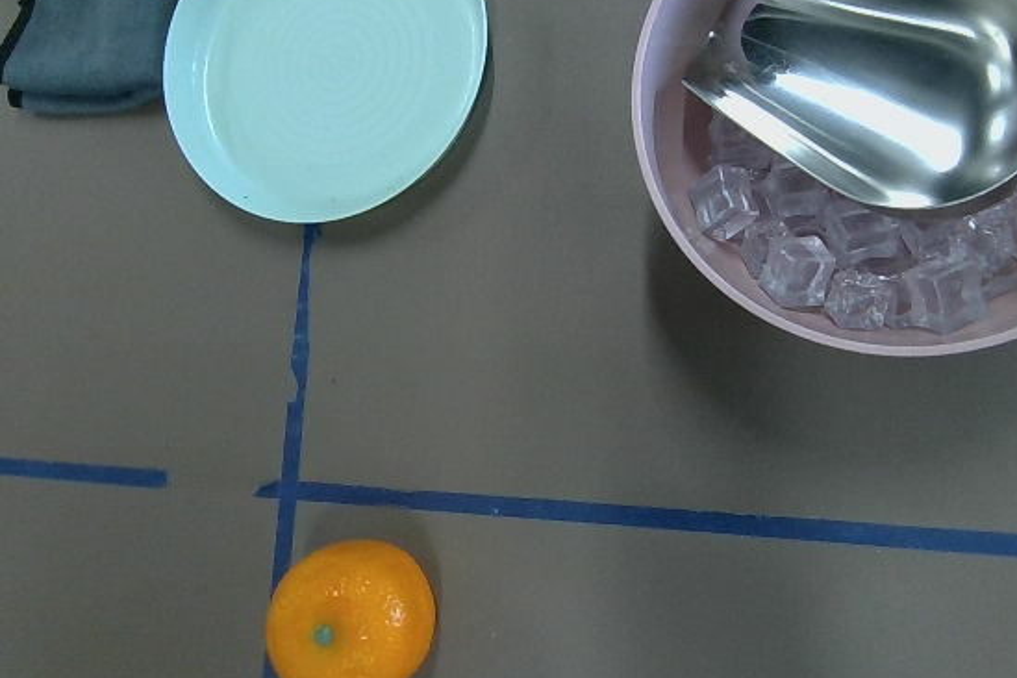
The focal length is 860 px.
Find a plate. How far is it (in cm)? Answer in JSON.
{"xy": [326, 43], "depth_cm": 47.4}
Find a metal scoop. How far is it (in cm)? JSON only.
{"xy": [903, 84], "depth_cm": 33.6}
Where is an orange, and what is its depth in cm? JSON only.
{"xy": [352, 614], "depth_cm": 38.0}
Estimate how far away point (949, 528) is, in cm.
38.3
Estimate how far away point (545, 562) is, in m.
0.417
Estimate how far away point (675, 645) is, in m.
0.400
